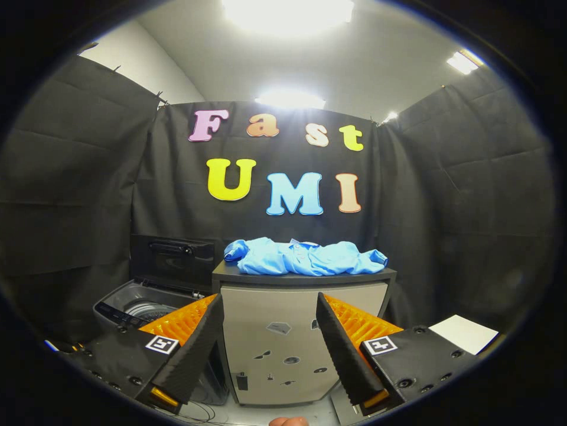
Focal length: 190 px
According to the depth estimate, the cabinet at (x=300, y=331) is 33.9 cm from the camera.
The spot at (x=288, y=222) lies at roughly 120.0 cm from the camera.
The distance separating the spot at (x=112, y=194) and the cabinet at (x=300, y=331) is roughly 116.9 cm.
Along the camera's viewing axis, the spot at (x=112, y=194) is 76.9 cm out.
